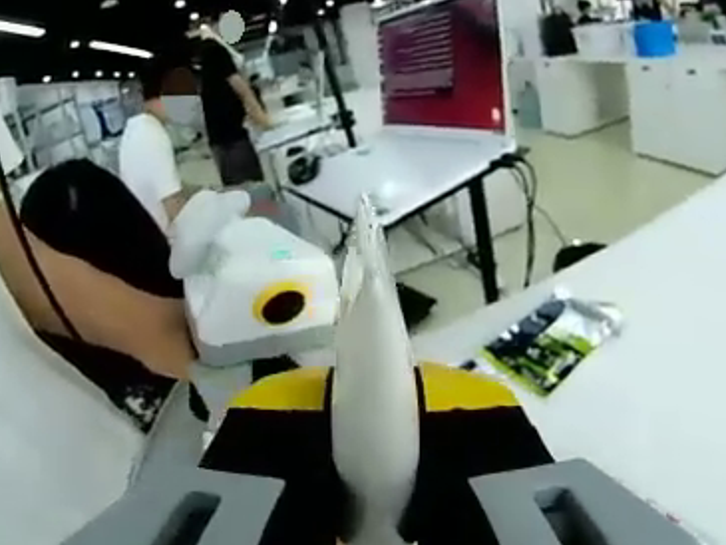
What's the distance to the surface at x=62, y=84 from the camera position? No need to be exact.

approximately 4027 mm

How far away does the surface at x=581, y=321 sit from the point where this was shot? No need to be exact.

approximately 467 mm

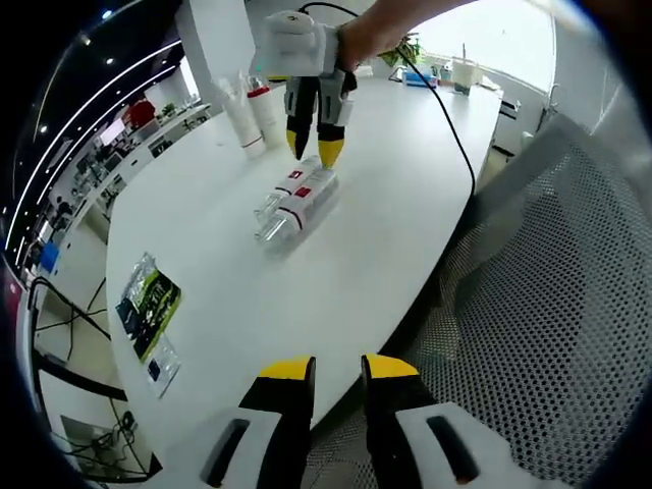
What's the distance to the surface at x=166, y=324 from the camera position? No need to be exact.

approximately 188 mm

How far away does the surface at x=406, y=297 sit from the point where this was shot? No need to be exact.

approximately 175 mm

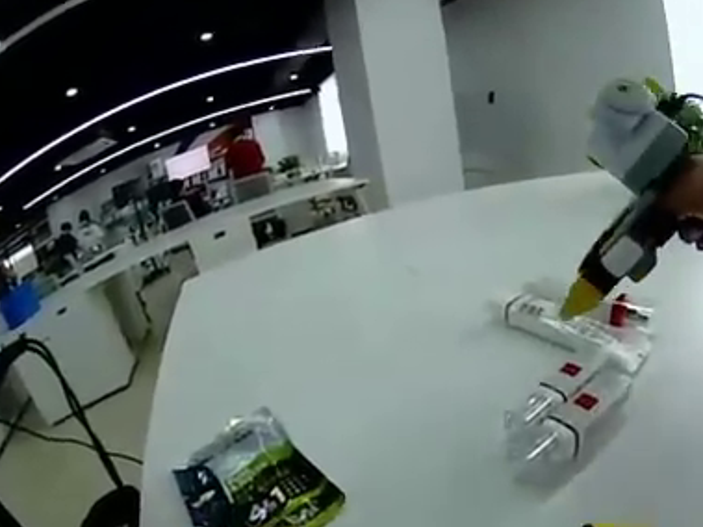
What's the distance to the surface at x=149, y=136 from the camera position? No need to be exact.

approximately 5488 mm

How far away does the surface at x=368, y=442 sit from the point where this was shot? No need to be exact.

approximately 292 mm

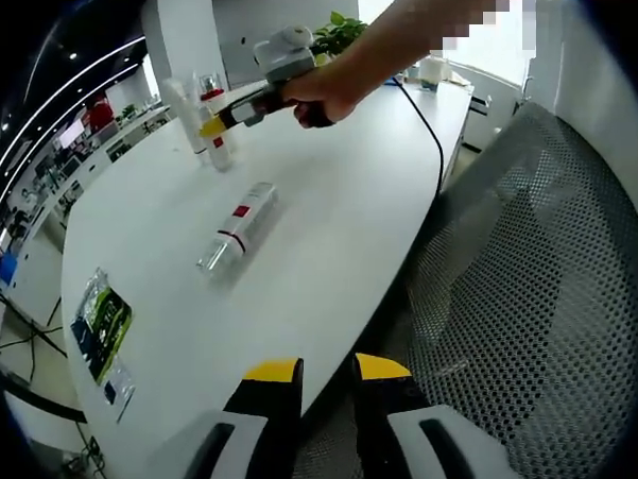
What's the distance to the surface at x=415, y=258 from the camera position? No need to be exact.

approximately 206 mm

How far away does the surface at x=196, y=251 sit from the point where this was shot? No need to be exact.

approximately 225 mm

